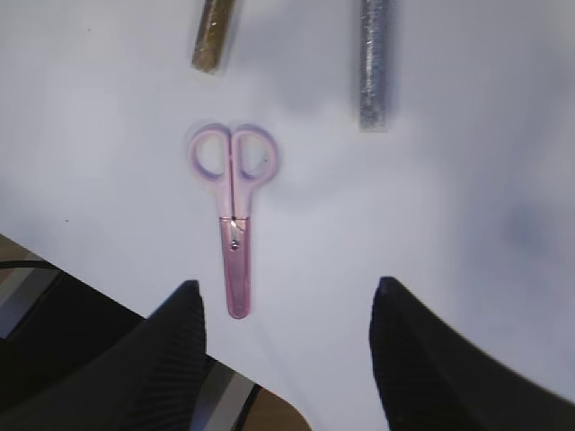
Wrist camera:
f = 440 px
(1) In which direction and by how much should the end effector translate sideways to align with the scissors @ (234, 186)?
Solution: left: 2.8 cm
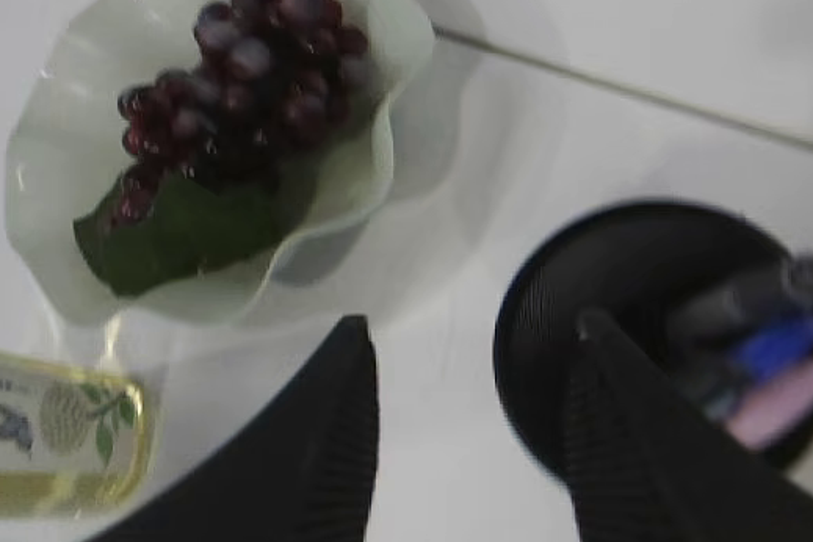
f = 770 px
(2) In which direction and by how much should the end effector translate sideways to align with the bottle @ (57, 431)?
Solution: left: 15.8 cm
